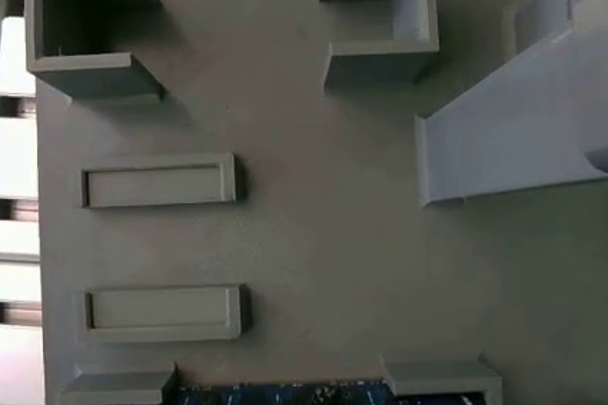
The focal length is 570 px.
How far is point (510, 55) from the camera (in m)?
0.207
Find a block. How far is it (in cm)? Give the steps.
Position in the image: (139, 314)
Opposite edges: (81, 316), (240, 312)
Apparent size = sqrt((240 - 81)^2 + (316 - 312)^2) = 159 px
Real size ≈ 5.5 cm
Depth = focal length * real size / apparent size = 570 * 5.5 / 159 = 19.7 cm
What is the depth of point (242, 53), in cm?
21.0
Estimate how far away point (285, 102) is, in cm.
20.8
